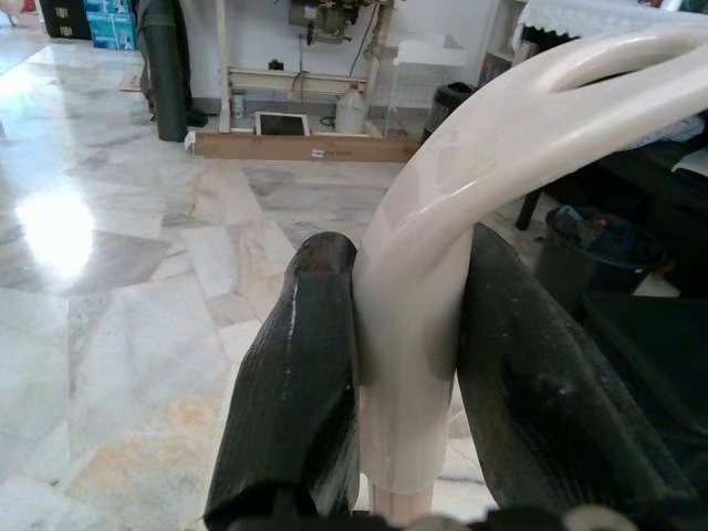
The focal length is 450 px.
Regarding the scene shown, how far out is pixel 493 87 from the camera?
7.1cm

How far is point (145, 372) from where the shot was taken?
36.24 inches

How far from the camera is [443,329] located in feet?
0.24

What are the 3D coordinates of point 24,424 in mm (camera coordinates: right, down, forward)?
(-596, 301, 799)

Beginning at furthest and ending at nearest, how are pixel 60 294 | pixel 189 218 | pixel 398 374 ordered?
1. pixel 189 218
2. pixel 60 294
3. pixel 398 374

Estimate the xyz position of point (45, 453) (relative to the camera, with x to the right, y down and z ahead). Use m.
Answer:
(-0.533, 0.337, 0.762)

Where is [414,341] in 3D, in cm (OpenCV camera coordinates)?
(1.0, 1.4, 7.3)

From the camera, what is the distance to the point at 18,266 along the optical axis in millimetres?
1143

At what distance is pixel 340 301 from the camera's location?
70mm

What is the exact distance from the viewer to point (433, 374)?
0.08 metres

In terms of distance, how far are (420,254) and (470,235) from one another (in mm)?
12

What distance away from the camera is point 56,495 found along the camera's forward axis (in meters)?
0.71

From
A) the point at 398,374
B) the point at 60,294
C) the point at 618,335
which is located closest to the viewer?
the point at 398,374

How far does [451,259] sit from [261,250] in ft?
4.28

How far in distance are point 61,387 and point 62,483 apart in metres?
0.21

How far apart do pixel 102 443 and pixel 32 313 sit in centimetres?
41.9

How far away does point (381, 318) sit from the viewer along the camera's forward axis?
0.233 feet

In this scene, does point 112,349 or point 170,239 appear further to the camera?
point 170,239

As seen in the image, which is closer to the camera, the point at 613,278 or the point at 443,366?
the point at 443,366

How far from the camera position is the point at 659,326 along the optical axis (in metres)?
0.88

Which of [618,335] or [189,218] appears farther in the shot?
[189,218]

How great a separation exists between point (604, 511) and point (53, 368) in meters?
1.07

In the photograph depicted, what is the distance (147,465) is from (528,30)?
176.3cm
